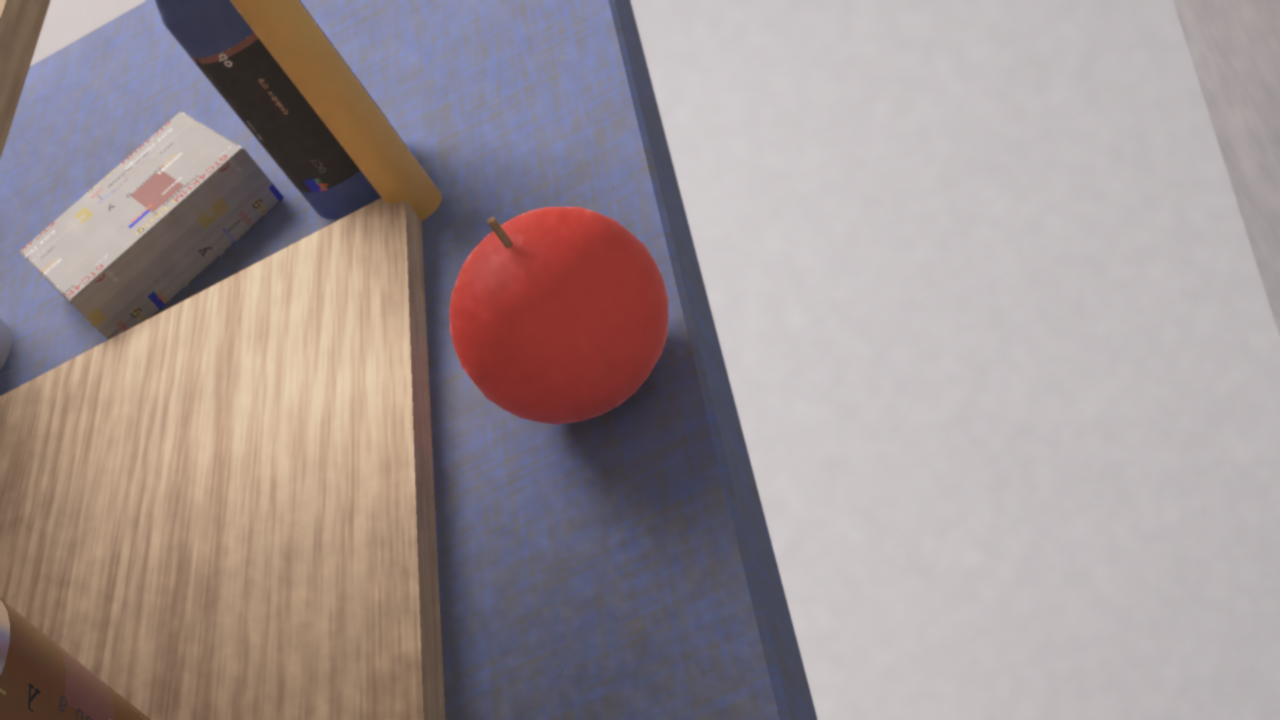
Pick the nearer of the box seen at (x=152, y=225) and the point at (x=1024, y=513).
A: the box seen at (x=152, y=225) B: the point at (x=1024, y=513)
A
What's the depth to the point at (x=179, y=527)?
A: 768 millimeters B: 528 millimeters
B
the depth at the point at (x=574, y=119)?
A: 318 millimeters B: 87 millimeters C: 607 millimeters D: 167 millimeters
C
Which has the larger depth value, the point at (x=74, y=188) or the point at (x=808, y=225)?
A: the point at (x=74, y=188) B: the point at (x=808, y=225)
B
